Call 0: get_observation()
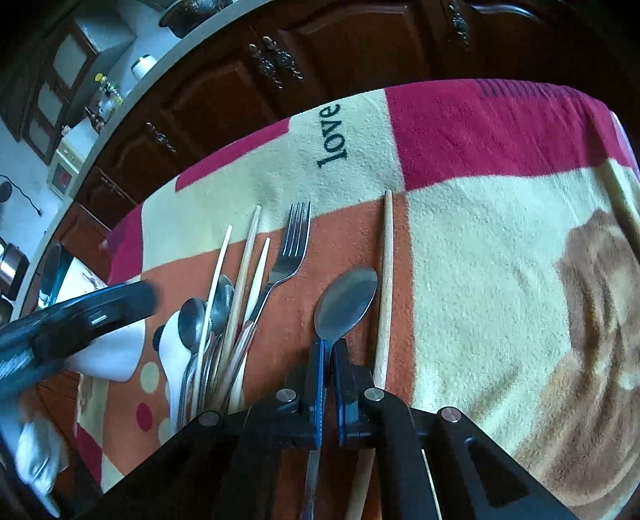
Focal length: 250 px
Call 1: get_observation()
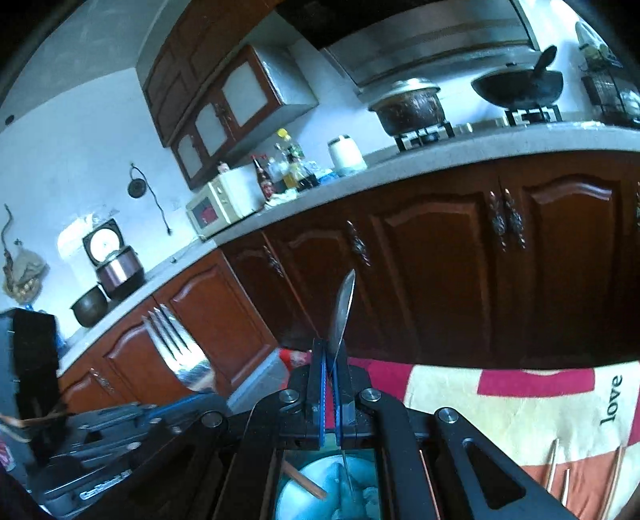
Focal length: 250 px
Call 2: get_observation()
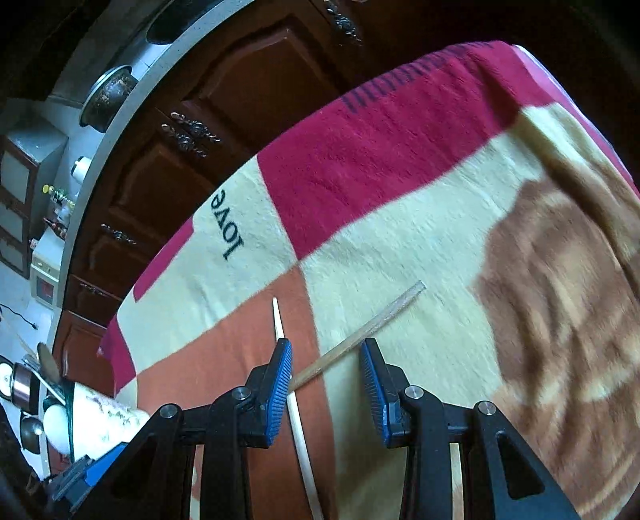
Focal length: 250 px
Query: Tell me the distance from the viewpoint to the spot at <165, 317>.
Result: 9.5 in
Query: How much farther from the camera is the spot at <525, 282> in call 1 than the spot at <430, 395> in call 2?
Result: 15.9 in
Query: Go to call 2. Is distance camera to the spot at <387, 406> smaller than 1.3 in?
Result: no
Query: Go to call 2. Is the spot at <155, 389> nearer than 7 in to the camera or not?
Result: no
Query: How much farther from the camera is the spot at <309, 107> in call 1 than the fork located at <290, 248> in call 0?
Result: 32.8 in
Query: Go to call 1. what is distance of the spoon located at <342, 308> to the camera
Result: 4.3 in
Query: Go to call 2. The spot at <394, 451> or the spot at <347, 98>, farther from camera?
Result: the spot at <347, 98>
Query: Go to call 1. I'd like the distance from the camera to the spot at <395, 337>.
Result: 33.8 in
